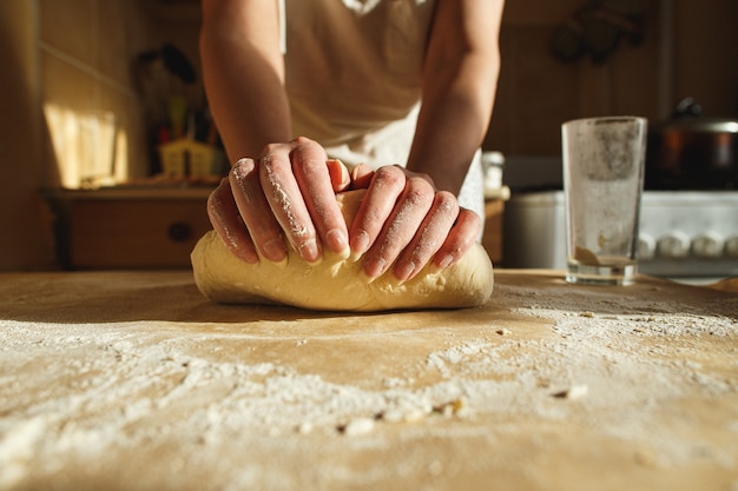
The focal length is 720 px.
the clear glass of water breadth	6.2 cm
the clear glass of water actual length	14.0 cm
